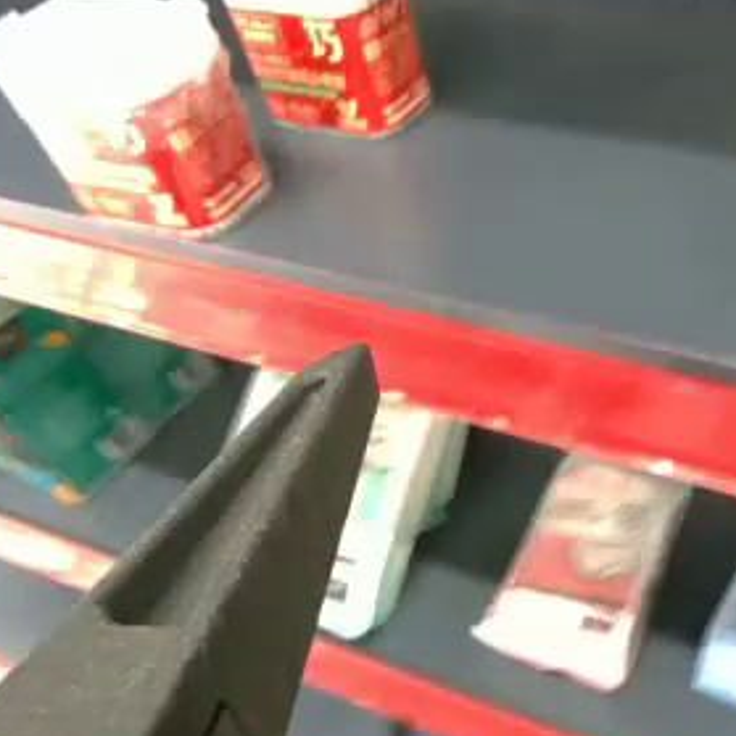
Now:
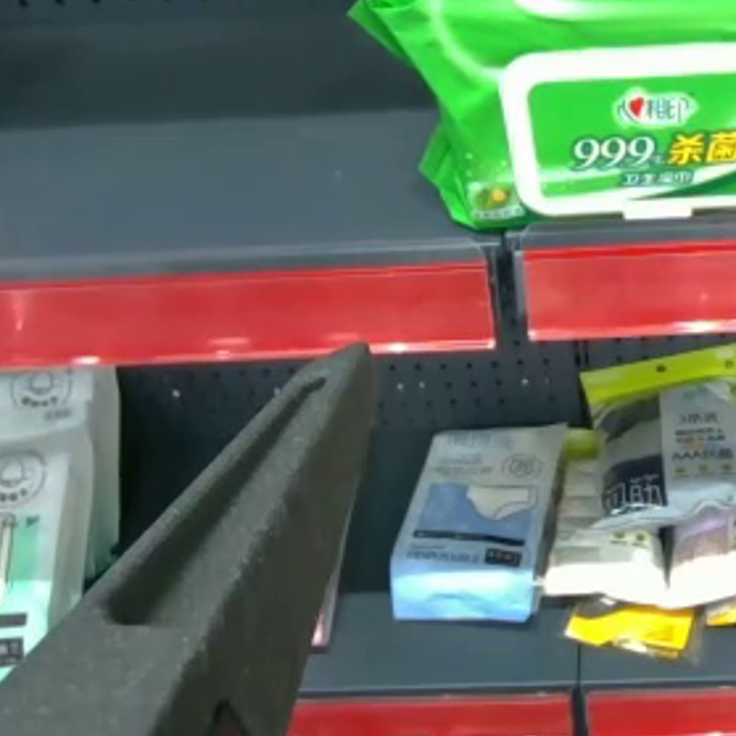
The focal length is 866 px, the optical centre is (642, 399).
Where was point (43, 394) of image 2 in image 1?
hidden
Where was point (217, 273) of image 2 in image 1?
[700, 380]
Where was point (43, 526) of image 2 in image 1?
[394, 480]
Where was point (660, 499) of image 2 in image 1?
out of view
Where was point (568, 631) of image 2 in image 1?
out of view
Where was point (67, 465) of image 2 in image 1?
[427, 426]
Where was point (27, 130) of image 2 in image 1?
[505, 126]
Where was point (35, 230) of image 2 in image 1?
[505, 264]
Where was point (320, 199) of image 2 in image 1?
out of view
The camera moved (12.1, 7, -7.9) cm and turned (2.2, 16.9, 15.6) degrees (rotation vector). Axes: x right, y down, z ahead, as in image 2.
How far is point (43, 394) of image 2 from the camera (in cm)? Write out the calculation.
In image 1: hidden, so can't triangulate
Depth by eye: about 75.2 cm
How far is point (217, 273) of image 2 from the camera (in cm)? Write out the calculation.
In image 1: (700, 380)
Lens distortion: small
Corrected for the turn = (700, 380) rotated by (-2.2, -16.9, -15.6) degrees = (441, 433)
Disparity in x = 441 - 217 = 224 px
Pixels from centre = 441 - 642 = -201 px
Depth = (focal length * move right - pixels from centre * move ahead) / disparity = (866 * 12.1 - (-201) * (-7.9)) / 224 = (10478.6 - 1587.9) / 224 = 8890.7 / 224 = 39.7 cm
